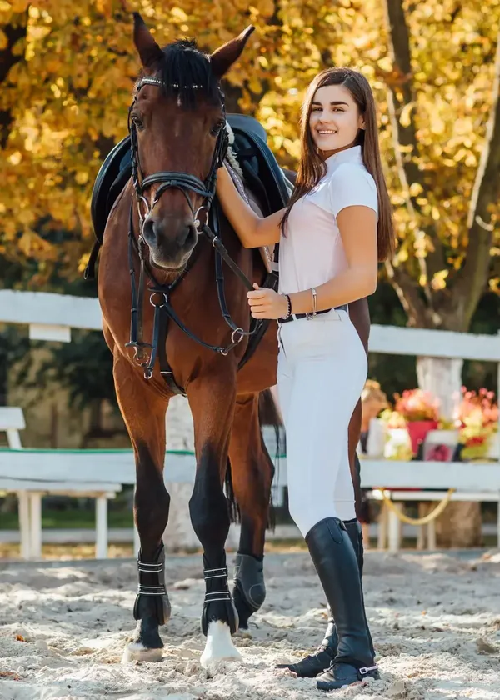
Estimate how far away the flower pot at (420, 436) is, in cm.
1558.6
